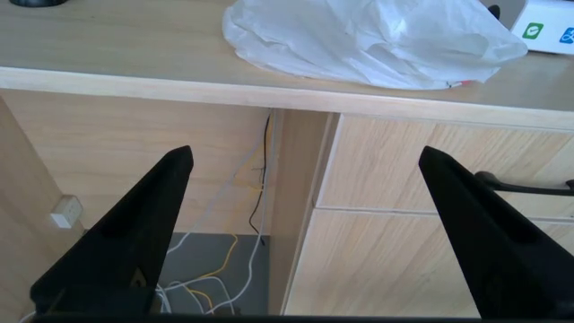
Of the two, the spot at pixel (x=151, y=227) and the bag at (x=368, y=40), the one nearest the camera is the spot at pixel (x=151, y=227).
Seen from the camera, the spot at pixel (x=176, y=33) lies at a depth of 30.0cm.
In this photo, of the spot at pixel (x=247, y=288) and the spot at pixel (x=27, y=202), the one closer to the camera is the spot at pixel (x=27, y=202).
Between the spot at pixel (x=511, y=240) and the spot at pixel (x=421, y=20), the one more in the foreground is the spot at pixel (x=511, y=240).
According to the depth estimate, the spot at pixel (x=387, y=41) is 20.8cm from the camera.
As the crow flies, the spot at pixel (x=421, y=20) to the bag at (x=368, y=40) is 4.6cm.
